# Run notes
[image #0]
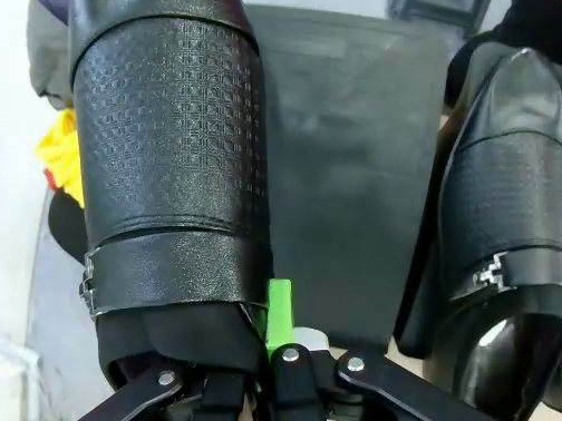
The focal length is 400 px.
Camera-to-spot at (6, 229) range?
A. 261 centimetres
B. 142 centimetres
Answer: B
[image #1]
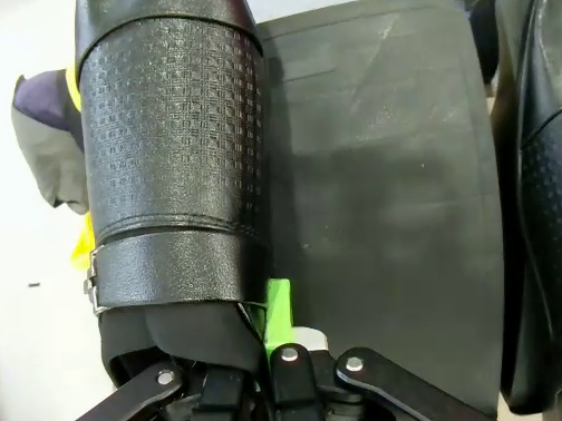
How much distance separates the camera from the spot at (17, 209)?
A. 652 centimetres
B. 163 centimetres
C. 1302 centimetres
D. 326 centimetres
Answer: B
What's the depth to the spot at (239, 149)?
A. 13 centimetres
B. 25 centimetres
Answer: A
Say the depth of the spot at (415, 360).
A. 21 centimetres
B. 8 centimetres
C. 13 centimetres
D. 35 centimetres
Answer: A
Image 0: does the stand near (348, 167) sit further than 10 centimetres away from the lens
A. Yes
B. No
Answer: A
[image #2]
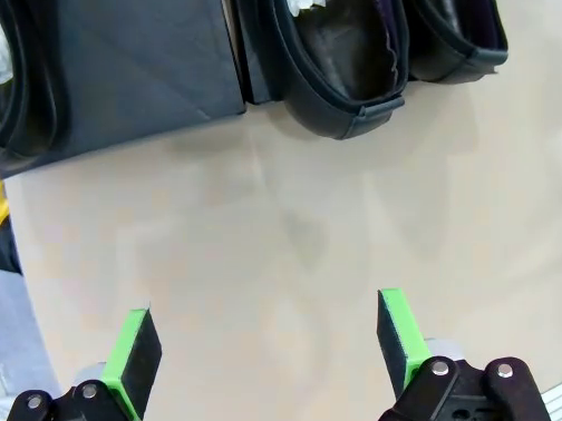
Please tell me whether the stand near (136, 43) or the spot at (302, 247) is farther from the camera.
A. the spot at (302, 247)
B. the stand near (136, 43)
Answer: A
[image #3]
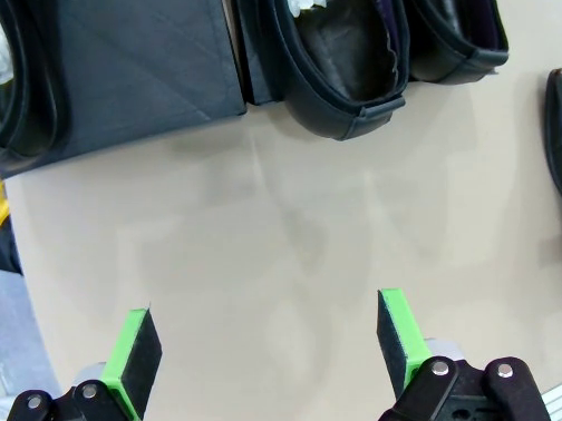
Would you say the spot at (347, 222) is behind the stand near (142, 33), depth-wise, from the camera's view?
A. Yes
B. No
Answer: A
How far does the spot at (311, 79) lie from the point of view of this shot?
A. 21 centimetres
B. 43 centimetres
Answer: A
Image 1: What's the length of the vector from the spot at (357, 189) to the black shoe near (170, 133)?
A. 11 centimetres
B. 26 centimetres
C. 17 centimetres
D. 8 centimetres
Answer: A
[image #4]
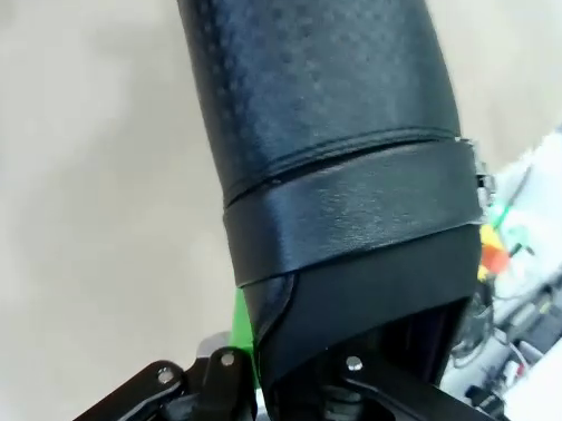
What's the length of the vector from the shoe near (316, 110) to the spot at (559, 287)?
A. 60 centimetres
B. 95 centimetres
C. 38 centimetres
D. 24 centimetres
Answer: B
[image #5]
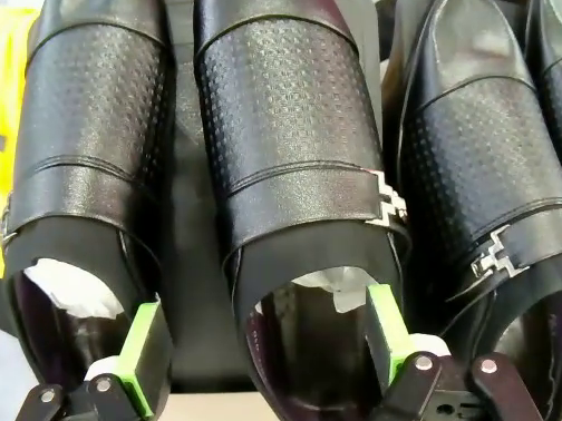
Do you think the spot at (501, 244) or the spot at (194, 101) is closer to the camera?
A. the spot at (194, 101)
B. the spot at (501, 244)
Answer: B
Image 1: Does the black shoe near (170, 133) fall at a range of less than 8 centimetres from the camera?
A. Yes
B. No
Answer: B
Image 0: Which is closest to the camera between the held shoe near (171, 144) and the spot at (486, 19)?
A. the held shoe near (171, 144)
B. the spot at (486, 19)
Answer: A
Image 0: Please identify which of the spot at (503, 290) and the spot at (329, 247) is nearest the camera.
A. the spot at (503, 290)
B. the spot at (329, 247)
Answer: A
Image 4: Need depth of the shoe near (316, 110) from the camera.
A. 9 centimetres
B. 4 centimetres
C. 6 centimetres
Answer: A
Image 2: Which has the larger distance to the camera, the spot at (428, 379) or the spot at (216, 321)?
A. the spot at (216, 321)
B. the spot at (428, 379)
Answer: A
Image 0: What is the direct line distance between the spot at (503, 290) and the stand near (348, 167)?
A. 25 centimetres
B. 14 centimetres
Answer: B
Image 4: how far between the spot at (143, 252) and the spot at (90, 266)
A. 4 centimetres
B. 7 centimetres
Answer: A
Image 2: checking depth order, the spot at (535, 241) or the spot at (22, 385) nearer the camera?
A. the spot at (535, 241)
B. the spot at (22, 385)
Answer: A
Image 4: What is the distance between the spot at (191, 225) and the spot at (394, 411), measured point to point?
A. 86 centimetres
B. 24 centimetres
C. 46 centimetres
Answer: B
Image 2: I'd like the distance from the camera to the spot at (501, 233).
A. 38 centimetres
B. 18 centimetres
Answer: A
